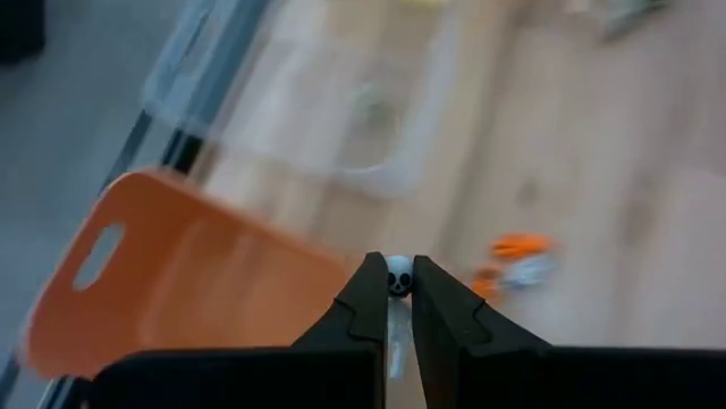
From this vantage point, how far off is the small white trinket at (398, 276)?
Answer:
0.094 m
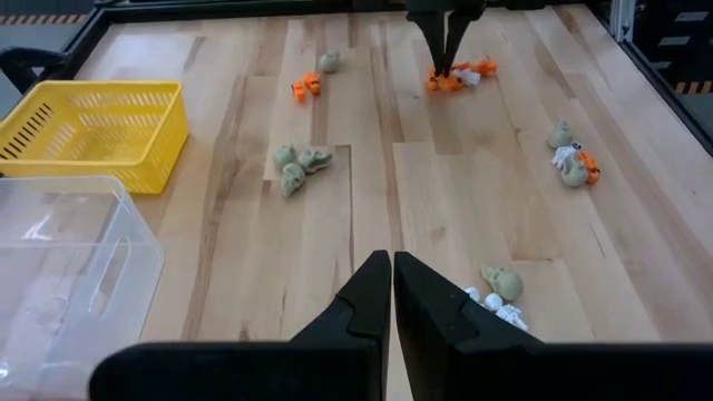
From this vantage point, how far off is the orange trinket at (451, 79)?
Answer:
0.428 m
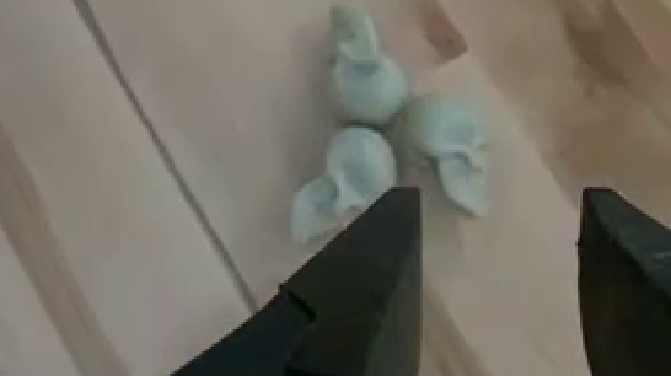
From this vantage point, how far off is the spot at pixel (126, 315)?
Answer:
0.218 m
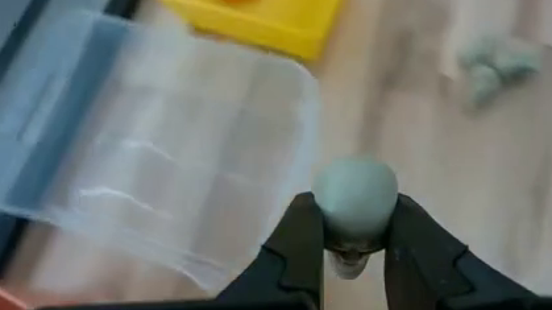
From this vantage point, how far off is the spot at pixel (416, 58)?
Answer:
0.327 m
